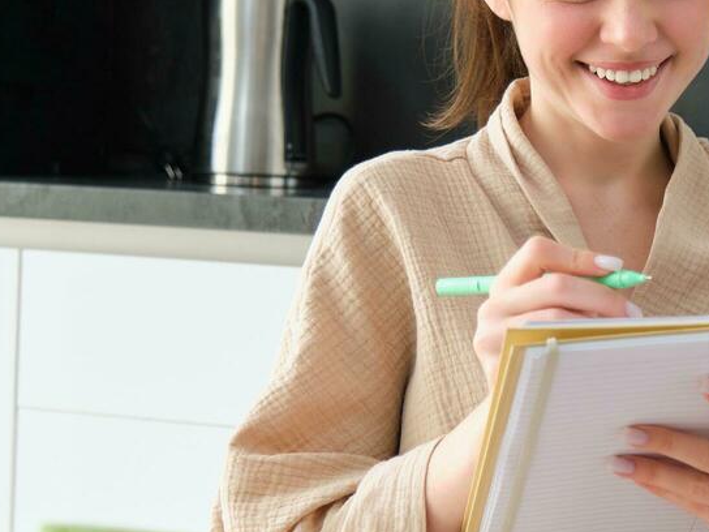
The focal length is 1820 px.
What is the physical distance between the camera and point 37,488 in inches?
97.9

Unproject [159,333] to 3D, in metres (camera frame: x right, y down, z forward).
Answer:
(-0.25, 0.09, 2.39)

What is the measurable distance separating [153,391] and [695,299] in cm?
111

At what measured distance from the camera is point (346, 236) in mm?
1443

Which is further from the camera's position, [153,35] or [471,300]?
[153,35]

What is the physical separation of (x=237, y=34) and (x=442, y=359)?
1451 mm

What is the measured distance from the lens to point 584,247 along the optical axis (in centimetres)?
146

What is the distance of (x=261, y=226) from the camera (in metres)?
2.30

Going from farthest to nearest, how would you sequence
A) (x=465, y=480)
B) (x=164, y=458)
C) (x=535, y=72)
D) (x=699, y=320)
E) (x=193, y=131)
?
(x=193, y=131)
(x=164, y=458)
(x=535, y=72)
(x=465, y=480)
(x=699, y=320)

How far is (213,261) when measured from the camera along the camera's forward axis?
7.77 ft

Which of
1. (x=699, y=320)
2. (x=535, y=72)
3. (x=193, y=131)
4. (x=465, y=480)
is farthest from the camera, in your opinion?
(x=193, y=131)

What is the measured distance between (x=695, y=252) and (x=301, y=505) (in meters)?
0.38

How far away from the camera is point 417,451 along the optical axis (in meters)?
1.28

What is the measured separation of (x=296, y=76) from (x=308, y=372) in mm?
1430

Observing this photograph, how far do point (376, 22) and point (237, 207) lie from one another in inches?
30.4

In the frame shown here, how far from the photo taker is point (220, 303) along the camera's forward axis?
92.5 inches

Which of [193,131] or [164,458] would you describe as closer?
[164,458]

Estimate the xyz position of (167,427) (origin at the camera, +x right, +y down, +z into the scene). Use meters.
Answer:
(-0.24, 0.21, 2.41)

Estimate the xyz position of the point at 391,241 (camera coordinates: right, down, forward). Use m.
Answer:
(0.03, -0.02, 1.44)

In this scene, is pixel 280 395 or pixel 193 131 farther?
pixel 193 131

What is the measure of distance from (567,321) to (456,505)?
0.25 metres

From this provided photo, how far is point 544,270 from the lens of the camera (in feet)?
3.87

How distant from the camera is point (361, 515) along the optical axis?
4.19 ft
